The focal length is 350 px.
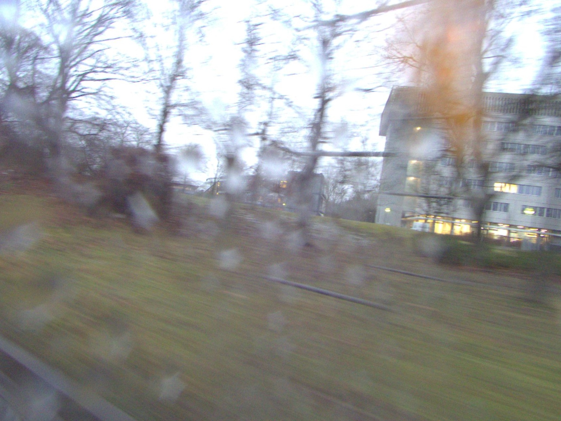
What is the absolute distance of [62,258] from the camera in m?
6.31

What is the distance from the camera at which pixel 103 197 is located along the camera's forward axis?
10710 millimetres

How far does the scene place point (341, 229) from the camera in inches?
836

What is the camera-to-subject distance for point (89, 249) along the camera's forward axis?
24.2ft

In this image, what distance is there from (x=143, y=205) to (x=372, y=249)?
11461 millimetres

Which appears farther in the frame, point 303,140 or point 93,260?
point 93,260

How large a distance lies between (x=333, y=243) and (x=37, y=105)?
45.1 ft

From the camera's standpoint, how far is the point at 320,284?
7.16 metres

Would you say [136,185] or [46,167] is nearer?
[136,185]

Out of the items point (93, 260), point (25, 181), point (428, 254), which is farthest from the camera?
point (428, 254)

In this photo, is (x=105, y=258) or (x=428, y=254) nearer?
(x=105, y=258)

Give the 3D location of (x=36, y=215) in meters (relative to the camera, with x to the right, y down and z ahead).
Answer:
(-6.76, 0.15, 9.52)

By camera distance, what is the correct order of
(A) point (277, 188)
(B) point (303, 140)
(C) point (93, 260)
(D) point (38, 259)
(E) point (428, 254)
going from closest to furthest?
(B) point (303, 140) < (D) point (38, 259) < (C) point (93, 260) < (E) point (428, 254) < (A) point (277, 188)

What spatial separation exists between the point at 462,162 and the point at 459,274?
29.0 ft

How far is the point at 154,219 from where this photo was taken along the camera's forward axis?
11.6 metres

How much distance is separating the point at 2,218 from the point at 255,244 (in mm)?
7634

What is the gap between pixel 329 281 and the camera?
25.3ft

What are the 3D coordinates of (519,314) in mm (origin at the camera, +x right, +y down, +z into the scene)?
(4434, 1849, 6404)

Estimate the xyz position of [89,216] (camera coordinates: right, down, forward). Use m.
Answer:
(-5.56, 0.18, 10.02)

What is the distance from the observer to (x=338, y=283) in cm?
758

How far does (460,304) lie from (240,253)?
18.9 ft

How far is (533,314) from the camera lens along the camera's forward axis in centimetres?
646

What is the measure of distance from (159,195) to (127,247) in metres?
3.83
